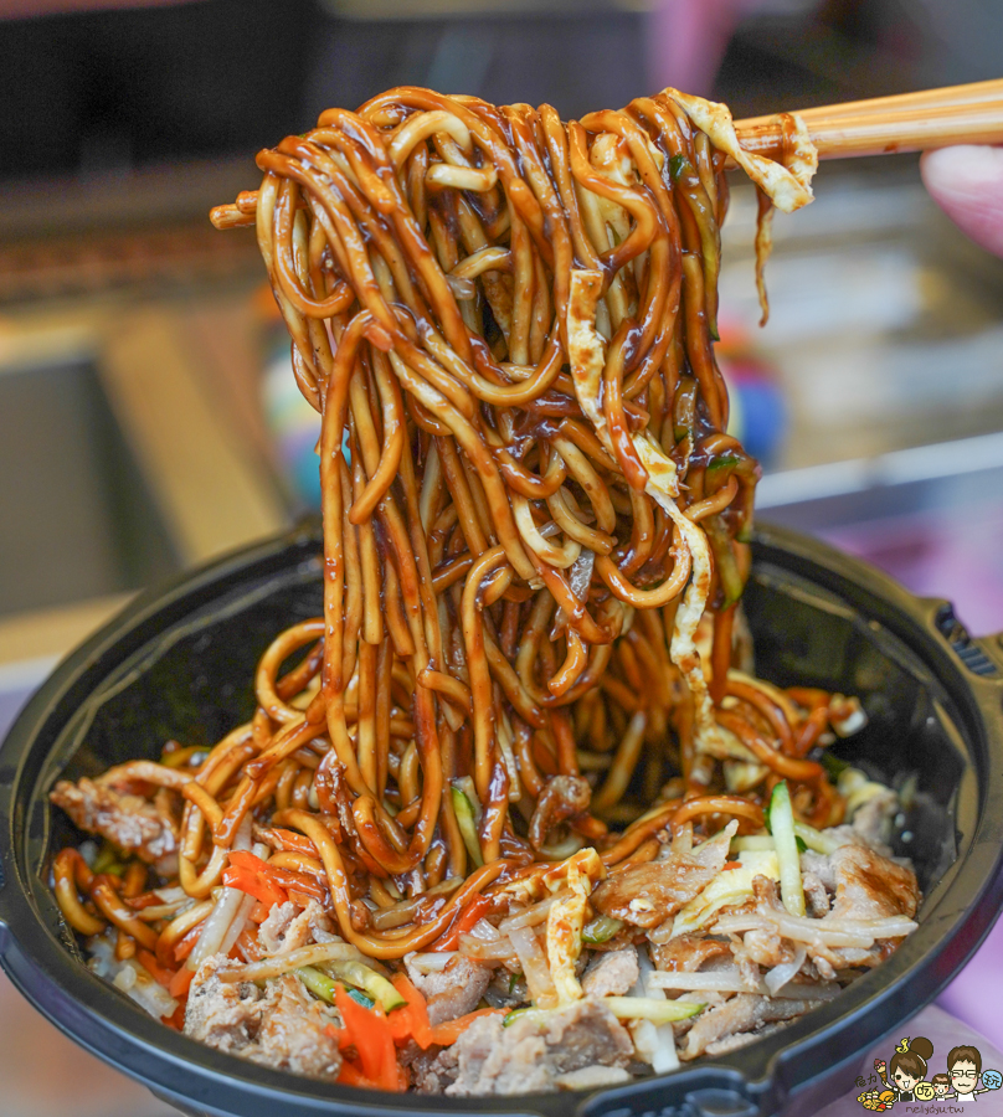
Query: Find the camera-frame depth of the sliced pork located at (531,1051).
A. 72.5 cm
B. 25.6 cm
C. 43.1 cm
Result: B. 25.6 cm
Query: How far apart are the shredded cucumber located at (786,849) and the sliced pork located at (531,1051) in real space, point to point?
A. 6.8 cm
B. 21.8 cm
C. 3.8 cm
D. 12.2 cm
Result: A. 6.8 cm
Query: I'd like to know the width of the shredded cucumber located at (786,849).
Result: 0.4 cm
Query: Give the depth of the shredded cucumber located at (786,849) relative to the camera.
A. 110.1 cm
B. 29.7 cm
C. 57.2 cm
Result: B. 29.7 cm
